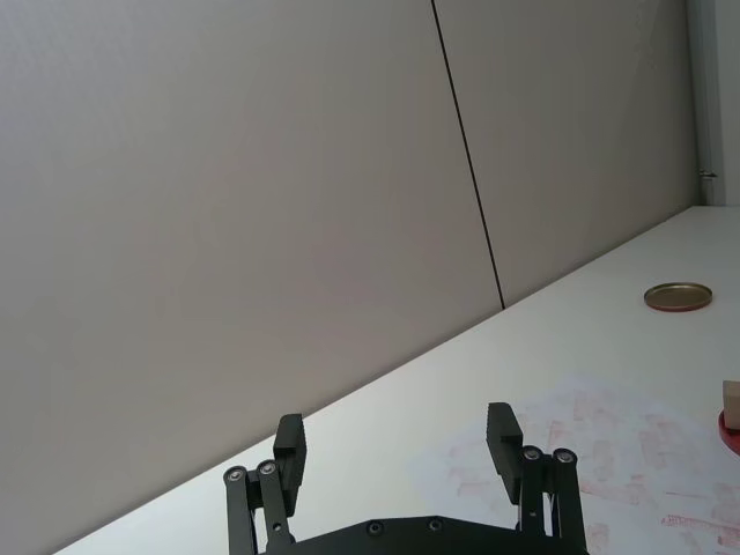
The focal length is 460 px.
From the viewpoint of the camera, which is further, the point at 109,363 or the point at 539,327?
the point at 539,327

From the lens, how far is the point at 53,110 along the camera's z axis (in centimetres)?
38.9

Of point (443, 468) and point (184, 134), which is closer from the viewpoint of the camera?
point (443, 468)

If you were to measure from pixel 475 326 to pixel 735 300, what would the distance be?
289mm

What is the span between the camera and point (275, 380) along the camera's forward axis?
1.693ft

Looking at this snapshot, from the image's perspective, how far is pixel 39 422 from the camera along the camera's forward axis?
1.370ft

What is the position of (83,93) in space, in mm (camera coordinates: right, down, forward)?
(-251, -164, 397)

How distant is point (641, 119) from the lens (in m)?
0.729

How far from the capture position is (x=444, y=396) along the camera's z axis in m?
0.465

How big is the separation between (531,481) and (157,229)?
15.95 inches

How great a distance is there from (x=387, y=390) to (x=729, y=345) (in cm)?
33.6

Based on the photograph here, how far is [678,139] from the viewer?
0.779m

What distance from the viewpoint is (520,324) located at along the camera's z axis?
56.1 cm

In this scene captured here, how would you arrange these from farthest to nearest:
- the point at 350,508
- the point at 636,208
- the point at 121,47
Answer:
1. the point at 636,208
2. the point at 121,47
3. the point at 350,508

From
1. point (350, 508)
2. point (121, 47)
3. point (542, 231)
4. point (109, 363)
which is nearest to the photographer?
point (350, 508)

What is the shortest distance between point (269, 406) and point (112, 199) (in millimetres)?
270

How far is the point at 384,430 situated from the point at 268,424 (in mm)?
155

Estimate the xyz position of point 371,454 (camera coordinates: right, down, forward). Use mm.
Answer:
(3, 157, 406)

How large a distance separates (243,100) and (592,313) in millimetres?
456

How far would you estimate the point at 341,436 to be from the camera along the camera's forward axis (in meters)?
0.445

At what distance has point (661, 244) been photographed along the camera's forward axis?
679mm

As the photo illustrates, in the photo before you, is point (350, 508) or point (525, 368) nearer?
point (350, 508)

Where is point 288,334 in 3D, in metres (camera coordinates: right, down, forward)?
(-0.091, 0.062, 0.516)
